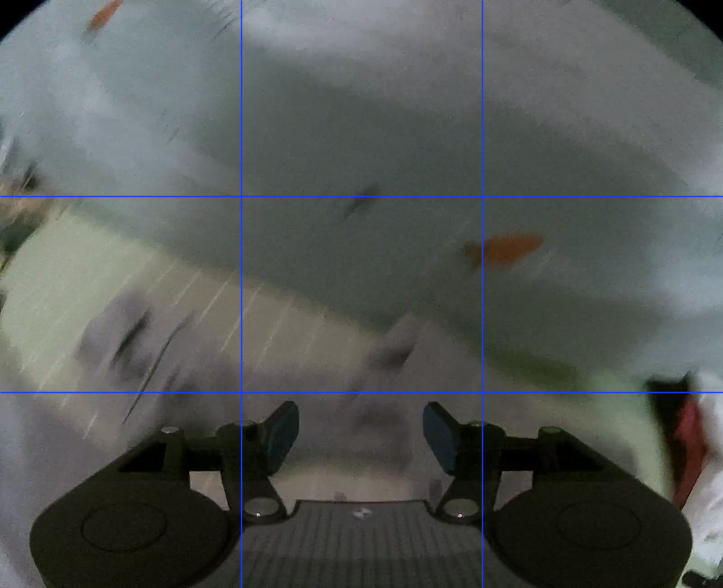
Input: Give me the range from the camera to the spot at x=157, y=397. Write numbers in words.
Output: Twenty-three centimetres
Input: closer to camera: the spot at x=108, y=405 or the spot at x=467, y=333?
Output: The spot at x=108, y=405
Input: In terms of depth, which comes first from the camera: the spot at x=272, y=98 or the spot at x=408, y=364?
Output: The spot at x=272, y=98
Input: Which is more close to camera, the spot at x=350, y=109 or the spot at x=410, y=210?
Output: The spot at x=350, y=109
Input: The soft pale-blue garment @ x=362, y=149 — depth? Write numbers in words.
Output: Twenty-two centimetres
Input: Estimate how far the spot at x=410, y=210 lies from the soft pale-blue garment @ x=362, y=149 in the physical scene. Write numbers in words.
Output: Six centimetres
